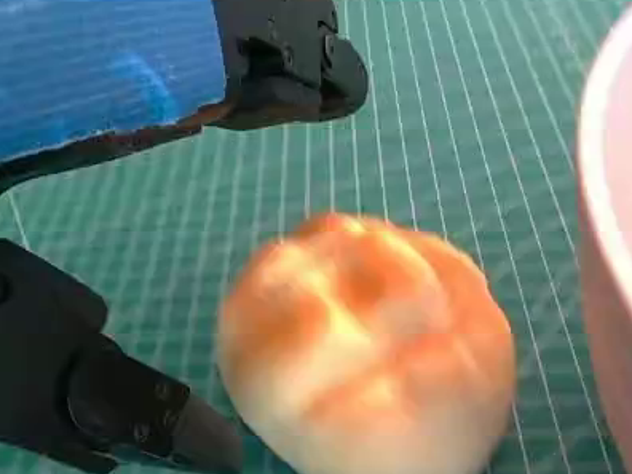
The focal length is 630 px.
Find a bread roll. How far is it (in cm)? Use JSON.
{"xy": [367, 353], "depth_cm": 14.7}
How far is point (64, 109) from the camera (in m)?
0.06
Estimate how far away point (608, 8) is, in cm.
29.0
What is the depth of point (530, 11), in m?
0.30
